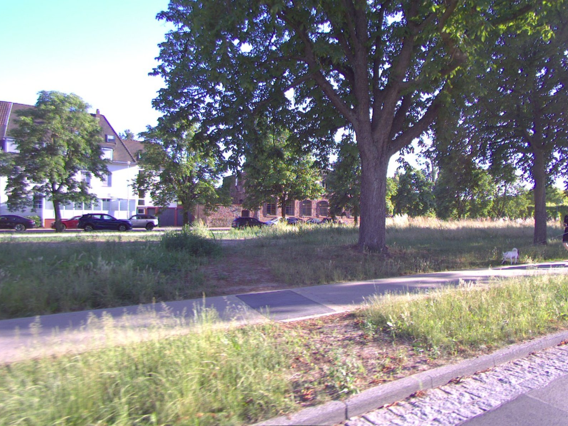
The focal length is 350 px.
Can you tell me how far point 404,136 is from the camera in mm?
10406

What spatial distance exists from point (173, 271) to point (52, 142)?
24.2m

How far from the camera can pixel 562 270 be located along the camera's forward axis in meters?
7.96

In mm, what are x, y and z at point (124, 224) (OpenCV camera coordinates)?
(-14772, 1018, 33087)

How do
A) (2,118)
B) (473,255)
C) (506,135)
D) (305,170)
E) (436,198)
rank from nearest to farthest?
(473,255), (506,135), (305,170), (2,118), (436,198)

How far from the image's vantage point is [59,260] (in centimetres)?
795

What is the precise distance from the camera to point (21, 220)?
33647 millimetres

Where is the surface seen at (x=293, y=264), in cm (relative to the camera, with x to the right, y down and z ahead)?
(24, 116, 825)

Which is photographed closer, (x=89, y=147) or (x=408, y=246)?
(x=408, y=246)

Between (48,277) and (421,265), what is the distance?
8.11 meters

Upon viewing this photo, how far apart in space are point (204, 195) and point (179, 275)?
24.6 metres

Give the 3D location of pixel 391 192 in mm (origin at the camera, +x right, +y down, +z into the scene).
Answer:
(14965, -2770, 48006)

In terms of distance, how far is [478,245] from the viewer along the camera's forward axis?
12786 millimetres

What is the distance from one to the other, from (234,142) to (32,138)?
76.3 feet

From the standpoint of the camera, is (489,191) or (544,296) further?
(489,191)

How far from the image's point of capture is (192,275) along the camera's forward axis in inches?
265

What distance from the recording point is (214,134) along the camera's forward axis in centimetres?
1085

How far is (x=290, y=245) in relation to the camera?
1201 centimetres

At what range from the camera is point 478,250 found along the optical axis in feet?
37.7

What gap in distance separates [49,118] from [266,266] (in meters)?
25.8

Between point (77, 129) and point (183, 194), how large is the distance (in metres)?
9.10

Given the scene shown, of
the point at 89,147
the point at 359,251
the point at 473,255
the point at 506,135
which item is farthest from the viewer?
the point at 89,147

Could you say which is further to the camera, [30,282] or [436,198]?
[436,198]
